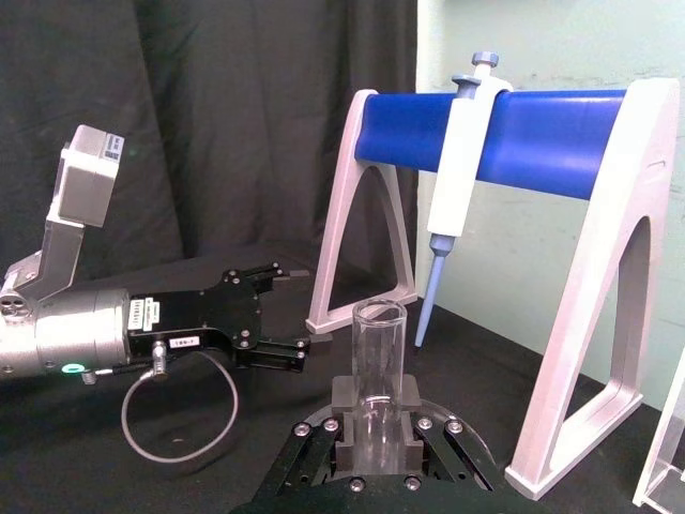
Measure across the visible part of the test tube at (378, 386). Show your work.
Actual size ≈ 1.5 cm
Edges: (355, 386), (401, 387)
Size in the image = √((401 − 355)² + (387 − 386)²) = 46 px
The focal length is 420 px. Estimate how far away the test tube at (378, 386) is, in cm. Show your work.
Distance = focal length × actual size ÷ size in the image = 420 × 1.5 ÷ 46 = 13.7 cm
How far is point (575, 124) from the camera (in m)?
0.275
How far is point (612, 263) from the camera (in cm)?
25.6
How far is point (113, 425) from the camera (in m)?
0.374
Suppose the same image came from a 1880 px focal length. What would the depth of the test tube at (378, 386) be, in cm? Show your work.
Distance = focal length × actual size ÷ size in the image = 1880 × 1.5 ÷ 46 = 61.3 cm
